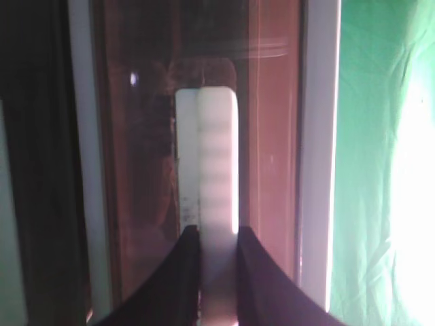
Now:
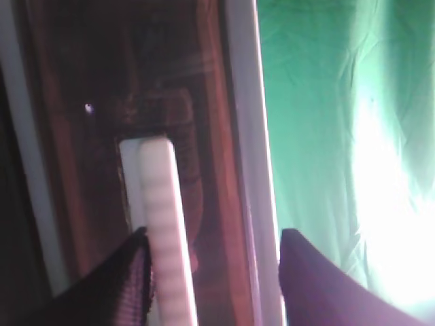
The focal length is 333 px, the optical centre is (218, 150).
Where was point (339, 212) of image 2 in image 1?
[372, 216]
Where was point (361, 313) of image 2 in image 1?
on the gripper
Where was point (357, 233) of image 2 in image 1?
[388, 240]
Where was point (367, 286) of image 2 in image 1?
[392, 299]
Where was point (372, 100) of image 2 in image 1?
[423, 102]
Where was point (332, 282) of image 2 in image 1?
on the gripper
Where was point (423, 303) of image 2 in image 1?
out of view
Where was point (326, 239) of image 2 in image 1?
[354, 242]
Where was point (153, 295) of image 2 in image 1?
moved
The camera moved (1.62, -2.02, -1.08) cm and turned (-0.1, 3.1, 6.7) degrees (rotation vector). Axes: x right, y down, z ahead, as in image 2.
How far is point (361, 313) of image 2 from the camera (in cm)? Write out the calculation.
Match in image 1: it moves with the camera, so can't triangulate
Depth ≈ 6.9 cm
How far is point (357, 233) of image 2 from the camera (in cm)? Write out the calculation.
Match in image 1: (388, 240)
Lens distortion: small
Corrected for the turn = (388, 240) rotated by (0.1, -3.1, -6.7) degrees = (375, 218)
Parallax in x = 375 - 357 = 18 px
Pixels from centre = 375 - 218 = 157 px
Depth = (focal length · move right - pixels from centre · move ahead) / parallax = (333 · 1.62 - 157 · (-1.08)) / 18 = (539.46 - (-169.56)) / 18 = 709.02 / 18 = 39.4 cm
